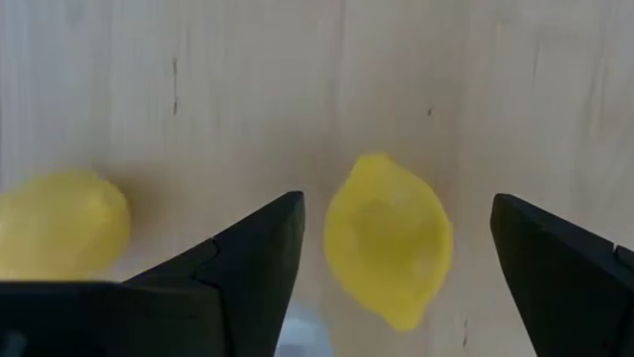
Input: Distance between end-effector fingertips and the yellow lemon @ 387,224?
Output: 0.5 centimeters
